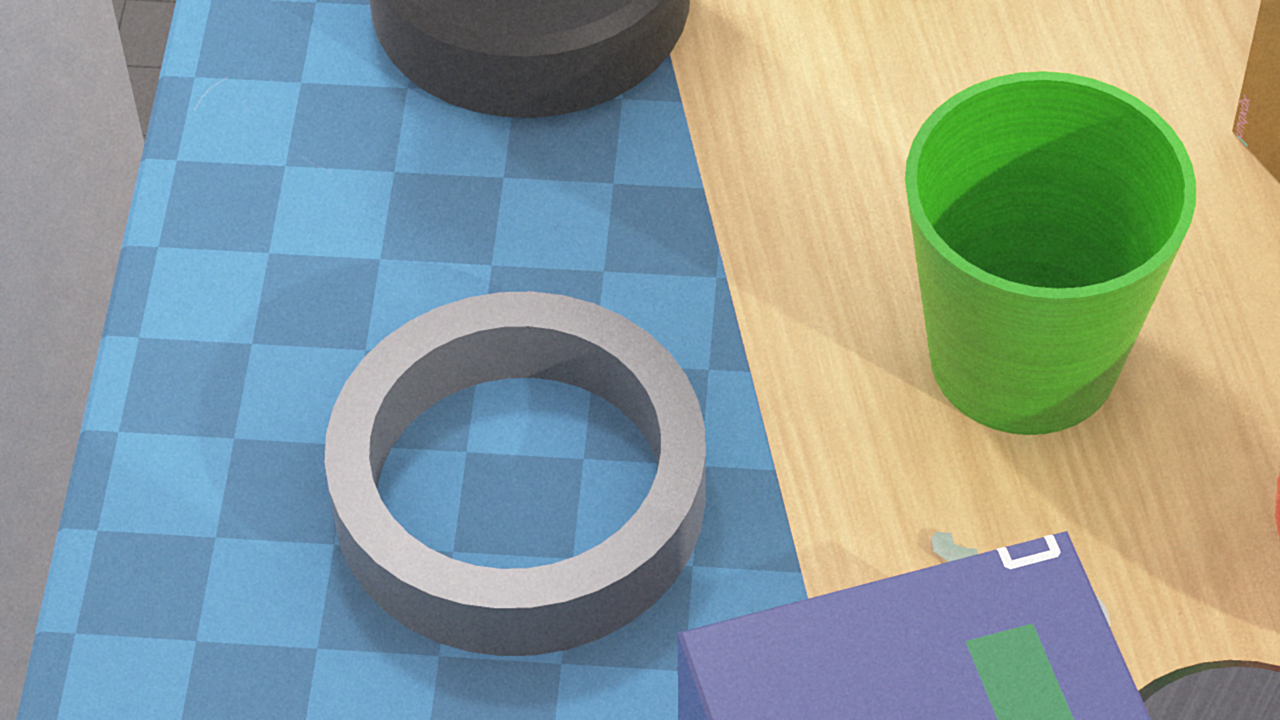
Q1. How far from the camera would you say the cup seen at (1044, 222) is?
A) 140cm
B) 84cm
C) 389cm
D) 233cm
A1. B

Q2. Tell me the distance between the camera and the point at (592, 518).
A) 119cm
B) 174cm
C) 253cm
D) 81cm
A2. D

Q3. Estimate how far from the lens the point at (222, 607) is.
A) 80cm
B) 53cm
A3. A

